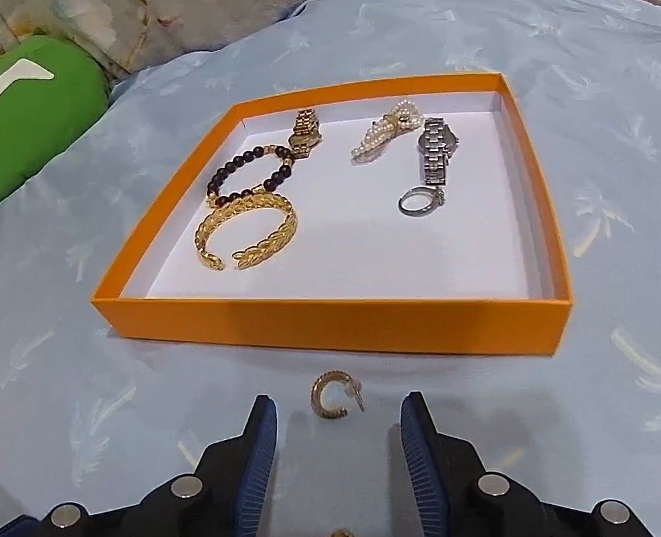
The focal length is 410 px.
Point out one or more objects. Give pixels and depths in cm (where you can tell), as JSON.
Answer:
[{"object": "orange tray", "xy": [336, 328], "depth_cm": 15.0}, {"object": "green cushion", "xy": [7, 130], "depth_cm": 45.2}, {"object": "gold cuff", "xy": [247, 230], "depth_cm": 23.6}, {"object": "bead bracelet", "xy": [249, 170]}]

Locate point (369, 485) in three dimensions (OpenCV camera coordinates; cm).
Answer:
(1.3, 7.2, 12.3)

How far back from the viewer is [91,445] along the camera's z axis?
6.17 inches

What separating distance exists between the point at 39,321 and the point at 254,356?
7.13 inches

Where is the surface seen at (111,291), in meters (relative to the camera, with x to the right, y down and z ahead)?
(-0.112, 0.010, 0.191)

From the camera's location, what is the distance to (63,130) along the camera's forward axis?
49.5cm

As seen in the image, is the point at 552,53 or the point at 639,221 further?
the point at 552,53

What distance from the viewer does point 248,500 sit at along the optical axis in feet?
0.258

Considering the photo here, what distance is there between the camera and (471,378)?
0.463 ft

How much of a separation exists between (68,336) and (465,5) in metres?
0.449

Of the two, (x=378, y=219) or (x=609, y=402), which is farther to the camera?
(x=378, y=219)

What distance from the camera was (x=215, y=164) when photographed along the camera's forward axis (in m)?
0.286

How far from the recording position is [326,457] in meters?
0.134

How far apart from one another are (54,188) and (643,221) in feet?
1.751

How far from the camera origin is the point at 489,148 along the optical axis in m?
0.237

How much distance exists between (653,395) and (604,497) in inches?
1.75

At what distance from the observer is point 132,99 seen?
0.456 m

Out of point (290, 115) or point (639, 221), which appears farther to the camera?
point (290, 115)
